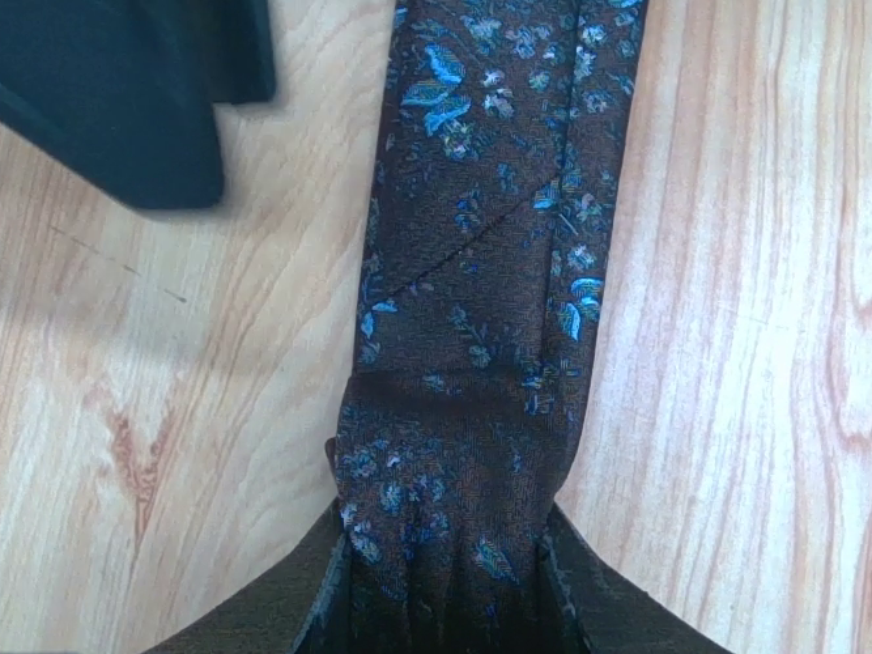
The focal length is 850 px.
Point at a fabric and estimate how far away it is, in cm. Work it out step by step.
Position in the image: (519, 16)
Endpoints: (359, 290), (596, 326)
Apparent span = √((596 − 359)² + (326 − 290)²) = 240 px
True span ≈ 4.2 cm
Depth = focal length × true span ÷ apparent span = 850 × 4.2 ÷ 240 = 14.9 cm
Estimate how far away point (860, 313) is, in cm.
15.6
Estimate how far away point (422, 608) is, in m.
0.13
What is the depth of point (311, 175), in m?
0.16
